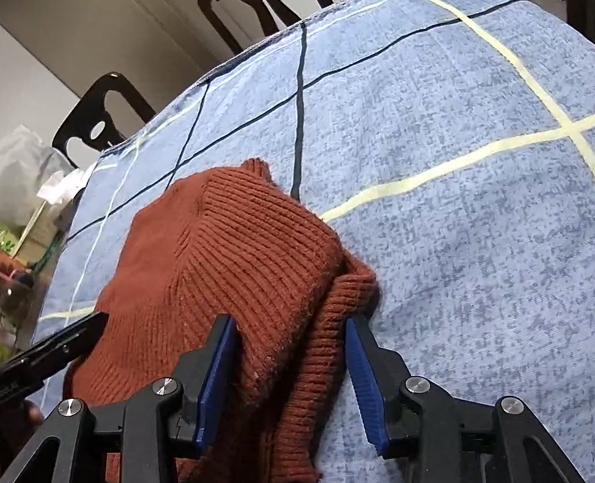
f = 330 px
Please tell me the depth of pixel (509, 290) as seen from the camera. Give it in m. 0.096
What's the depth to pixel (401, 171)? Give it in m. 0.150
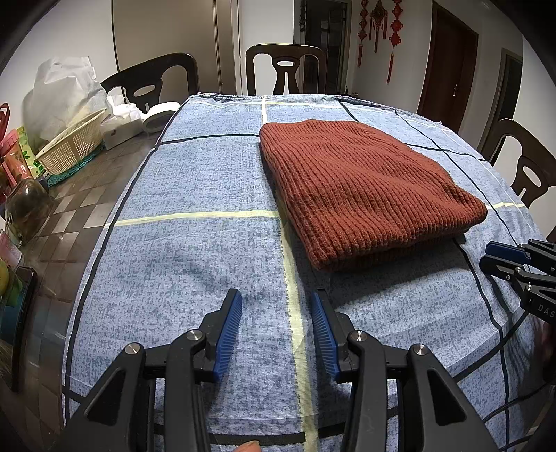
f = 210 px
Please tell me the depth of pixel (312, 342) as seen from the camera. Give it in m. 0.107
What's the depth to pixel (367, 163)? Give it in m. 0.165
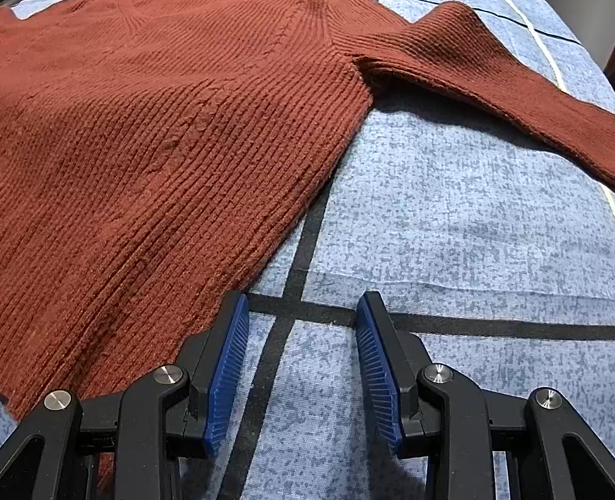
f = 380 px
Please tell me the depth of pixel (267, 361) as seen from the camera. Give it in m. 0.113
What's the depth to pixel (512, 433)? Give it in m. 0.069
